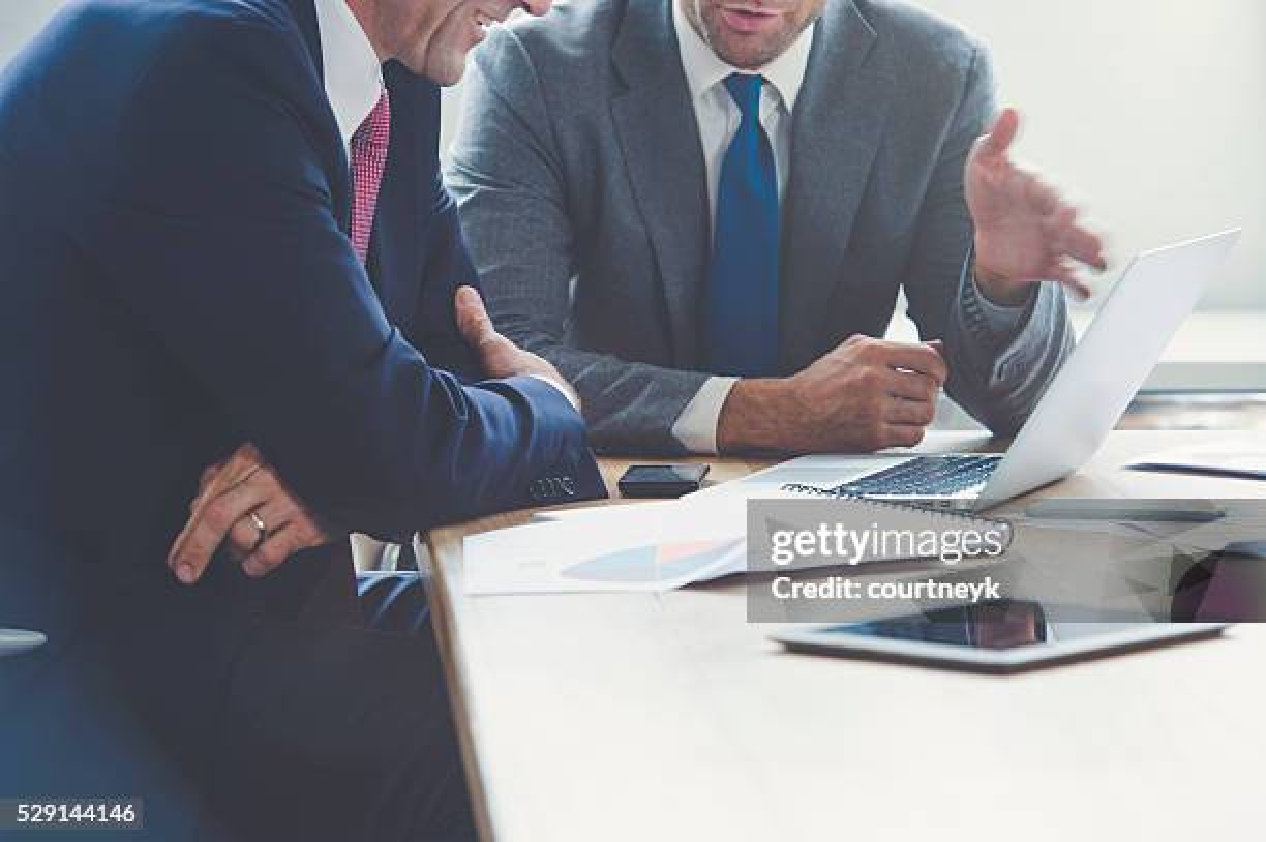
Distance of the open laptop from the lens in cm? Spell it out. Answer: Two hundred twenty-one centimetres.
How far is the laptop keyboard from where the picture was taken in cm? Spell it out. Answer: Two hundred thirty-seven centimetres.
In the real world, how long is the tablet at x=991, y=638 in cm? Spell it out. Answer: Twenty-nine centimetres.
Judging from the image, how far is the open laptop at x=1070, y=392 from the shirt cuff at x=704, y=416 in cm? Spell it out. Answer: Forty-seven centimetres.
